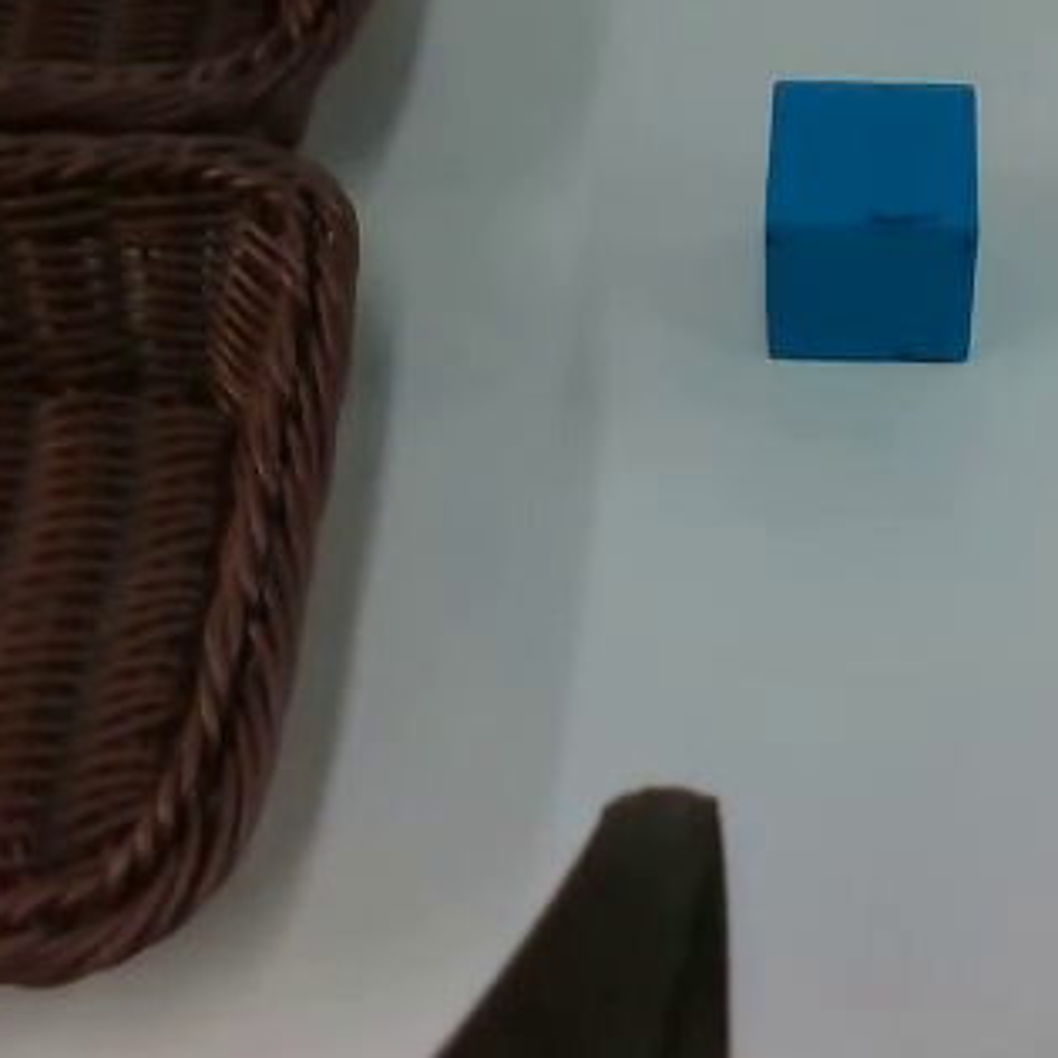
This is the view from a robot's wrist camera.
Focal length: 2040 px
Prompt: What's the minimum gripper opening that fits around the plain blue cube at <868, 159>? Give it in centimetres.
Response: 4.7 cm

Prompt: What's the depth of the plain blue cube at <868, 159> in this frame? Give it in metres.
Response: 0.475 m

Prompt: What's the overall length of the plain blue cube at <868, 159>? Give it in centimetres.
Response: 6.6 cm

